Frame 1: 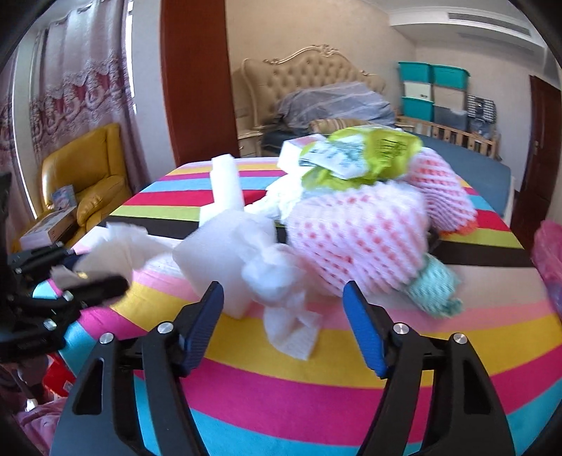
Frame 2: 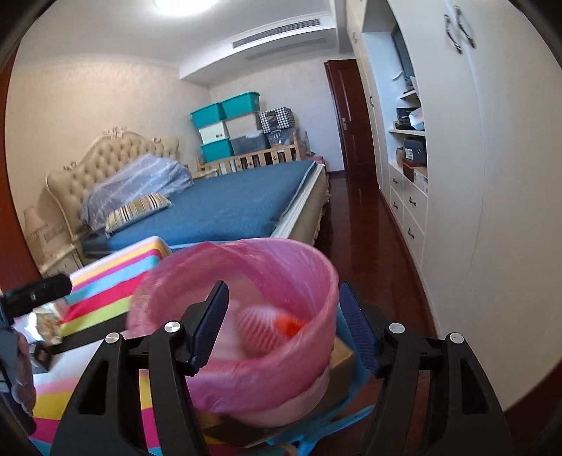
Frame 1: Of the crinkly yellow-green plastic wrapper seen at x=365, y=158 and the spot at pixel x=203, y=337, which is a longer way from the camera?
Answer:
the crinkly yellow-green plastic wrapper seen at x=365, y=158
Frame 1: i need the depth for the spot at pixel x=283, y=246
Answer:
13.2 cm
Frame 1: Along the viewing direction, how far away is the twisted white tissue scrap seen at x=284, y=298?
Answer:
12.6 cm
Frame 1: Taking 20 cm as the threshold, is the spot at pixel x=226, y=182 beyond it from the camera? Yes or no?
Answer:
yes
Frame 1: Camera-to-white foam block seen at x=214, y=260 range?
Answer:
14.1 cm
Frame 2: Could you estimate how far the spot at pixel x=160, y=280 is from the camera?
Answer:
25.4 cm
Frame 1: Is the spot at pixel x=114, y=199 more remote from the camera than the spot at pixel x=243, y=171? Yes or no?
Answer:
yes
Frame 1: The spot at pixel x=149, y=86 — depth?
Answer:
104.1 cm
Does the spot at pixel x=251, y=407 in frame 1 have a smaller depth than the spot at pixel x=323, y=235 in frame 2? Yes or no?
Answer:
yes
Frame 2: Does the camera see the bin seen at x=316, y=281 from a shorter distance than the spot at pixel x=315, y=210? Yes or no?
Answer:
yes
